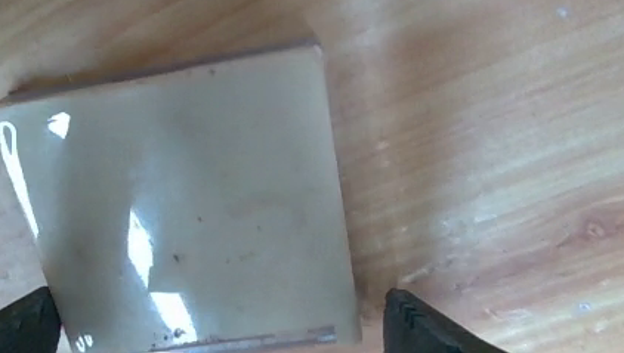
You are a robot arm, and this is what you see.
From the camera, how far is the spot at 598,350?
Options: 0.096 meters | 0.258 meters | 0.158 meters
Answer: 0.158 meters
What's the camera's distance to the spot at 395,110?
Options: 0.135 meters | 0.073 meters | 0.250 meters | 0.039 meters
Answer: 0.135 meters
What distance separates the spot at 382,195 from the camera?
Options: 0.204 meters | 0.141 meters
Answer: 0.141 meters
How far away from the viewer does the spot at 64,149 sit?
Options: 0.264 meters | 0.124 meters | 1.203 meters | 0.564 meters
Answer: 0.124 meters
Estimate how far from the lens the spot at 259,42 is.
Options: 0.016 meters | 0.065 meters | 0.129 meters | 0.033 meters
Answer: 0.129 meters
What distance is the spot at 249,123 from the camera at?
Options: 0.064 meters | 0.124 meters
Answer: 0.124 meters
